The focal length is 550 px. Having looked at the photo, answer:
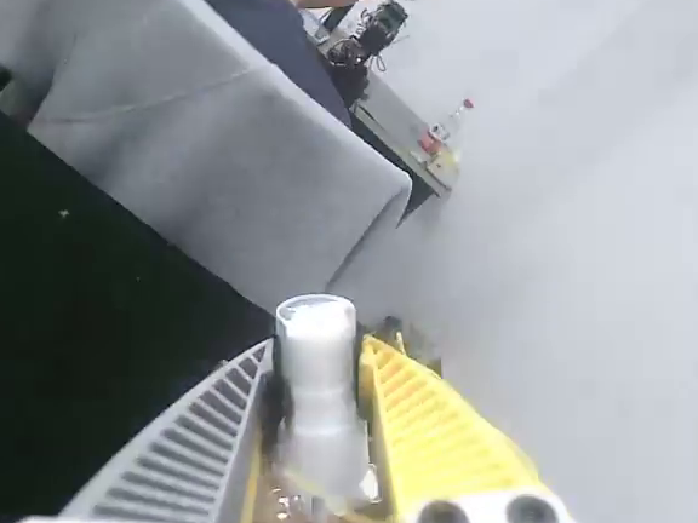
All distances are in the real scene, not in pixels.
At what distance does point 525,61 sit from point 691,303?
3.842 feet

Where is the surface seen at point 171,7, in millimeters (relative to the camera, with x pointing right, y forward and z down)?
(-153, 474, -218)

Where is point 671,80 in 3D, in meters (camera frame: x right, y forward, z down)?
(0.786, 1.340, -0.441)

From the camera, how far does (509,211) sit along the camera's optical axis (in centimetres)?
163.5

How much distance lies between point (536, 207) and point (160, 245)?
4.067ft

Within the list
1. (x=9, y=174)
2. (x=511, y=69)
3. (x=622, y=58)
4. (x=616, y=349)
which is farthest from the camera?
(x=511, y=69)

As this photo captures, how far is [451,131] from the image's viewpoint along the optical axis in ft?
6.589

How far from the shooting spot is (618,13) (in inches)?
64.83

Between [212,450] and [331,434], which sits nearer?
[212,450]

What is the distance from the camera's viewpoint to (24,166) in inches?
18.57

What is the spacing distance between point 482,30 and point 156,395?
1.925 metres

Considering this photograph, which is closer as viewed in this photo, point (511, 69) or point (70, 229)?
point (70, 229)

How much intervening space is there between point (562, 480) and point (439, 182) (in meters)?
0.970

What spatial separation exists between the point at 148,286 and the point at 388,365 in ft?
1.324

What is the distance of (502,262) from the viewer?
5.075ft

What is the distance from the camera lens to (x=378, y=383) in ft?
0.373

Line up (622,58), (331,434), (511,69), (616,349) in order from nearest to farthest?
(331,434) < (616,349) < (622,58) < (511,69)

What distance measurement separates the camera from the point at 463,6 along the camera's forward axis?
199.2 cm

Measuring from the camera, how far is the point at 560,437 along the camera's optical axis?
1.106 m

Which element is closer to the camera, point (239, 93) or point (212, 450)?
point (212, 450)

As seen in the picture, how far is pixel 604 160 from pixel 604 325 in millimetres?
475

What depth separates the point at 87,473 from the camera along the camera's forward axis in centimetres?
33.6

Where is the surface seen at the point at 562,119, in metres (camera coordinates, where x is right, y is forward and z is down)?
(0.631, 1.626, -0.420)
